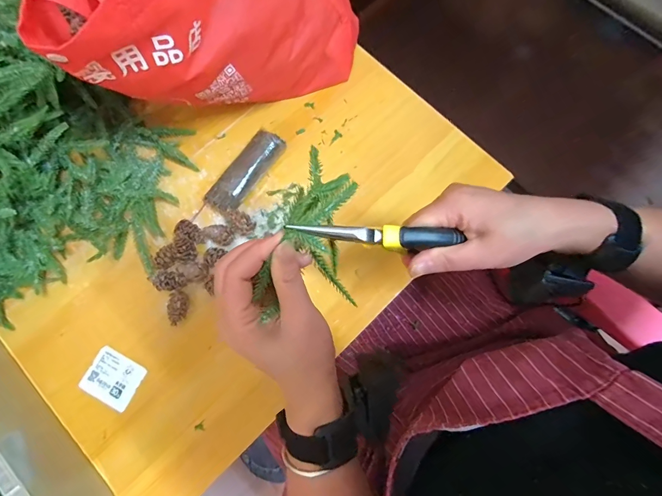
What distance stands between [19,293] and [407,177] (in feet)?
1.566

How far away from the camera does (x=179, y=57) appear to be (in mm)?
298

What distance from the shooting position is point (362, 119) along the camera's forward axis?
0.450 metres

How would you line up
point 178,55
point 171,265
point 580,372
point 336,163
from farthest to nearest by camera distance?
point 336,163 > point 171,265 > point 178,55 > point 580,372

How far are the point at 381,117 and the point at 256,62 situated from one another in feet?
0.548

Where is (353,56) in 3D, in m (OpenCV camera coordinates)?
(0.030, -0.254, 0.463)

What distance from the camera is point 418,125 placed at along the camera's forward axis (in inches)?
17.56

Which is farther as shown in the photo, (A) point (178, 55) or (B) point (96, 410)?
(B) point (96, 410)

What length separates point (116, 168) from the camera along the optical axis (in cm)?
40.7

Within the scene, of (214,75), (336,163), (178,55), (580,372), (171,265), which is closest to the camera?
(580,372)

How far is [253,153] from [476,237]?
0.900 feet

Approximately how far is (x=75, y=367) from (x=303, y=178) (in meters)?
0.333

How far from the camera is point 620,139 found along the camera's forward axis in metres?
0.731

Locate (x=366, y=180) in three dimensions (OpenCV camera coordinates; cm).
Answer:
(4.4, -8.4, 43.7)

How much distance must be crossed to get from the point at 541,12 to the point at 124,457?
2.511 ft

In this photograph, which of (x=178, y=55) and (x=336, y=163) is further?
(x=336, y=163)

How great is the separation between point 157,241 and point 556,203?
405 mm

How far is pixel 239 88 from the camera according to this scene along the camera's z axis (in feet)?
1.265

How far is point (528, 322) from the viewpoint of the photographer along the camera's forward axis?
1.339 ft

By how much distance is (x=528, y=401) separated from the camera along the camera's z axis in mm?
231

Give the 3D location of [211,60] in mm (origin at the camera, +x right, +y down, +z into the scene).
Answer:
(-113, -178, 331)

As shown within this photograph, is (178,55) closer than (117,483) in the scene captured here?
Yes

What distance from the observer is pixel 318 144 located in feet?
1.453
